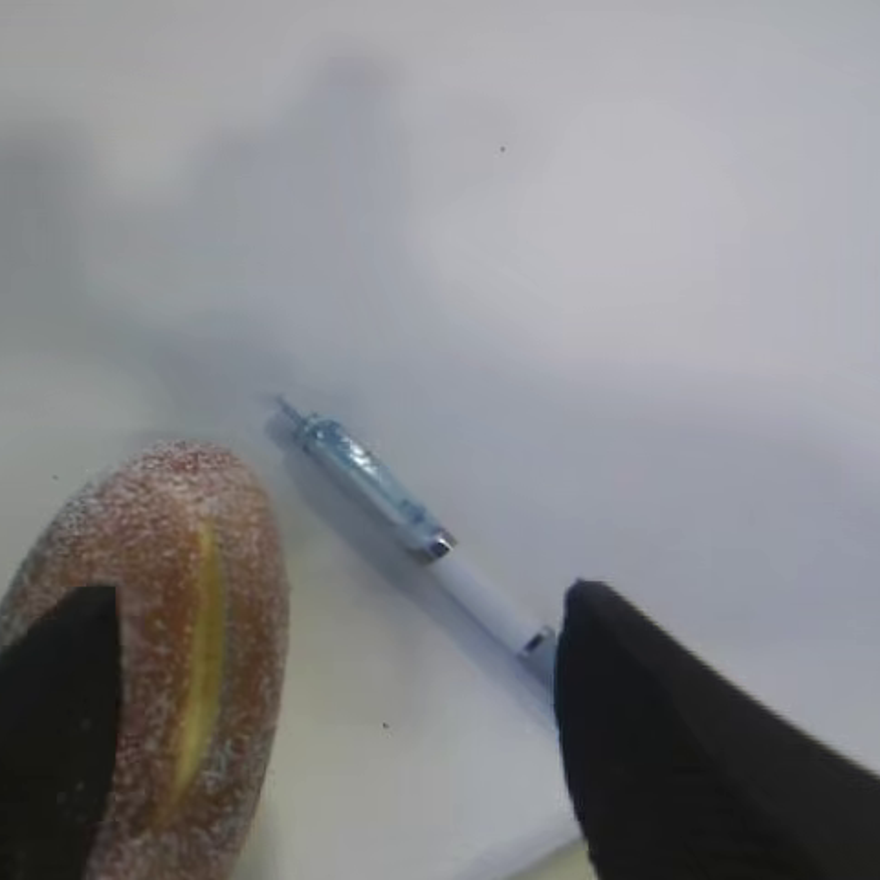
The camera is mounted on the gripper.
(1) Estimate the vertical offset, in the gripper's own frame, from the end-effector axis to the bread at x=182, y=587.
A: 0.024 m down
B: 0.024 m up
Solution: A
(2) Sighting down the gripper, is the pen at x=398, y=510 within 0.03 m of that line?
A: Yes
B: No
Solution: B
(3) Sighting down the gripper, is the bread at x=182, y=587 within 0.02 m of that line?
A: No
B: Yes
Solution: A
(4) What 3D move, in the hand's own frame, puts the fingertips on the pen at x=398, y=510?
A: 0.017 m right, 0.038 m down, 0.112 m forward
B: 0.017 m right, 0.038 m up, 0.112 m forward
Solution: A
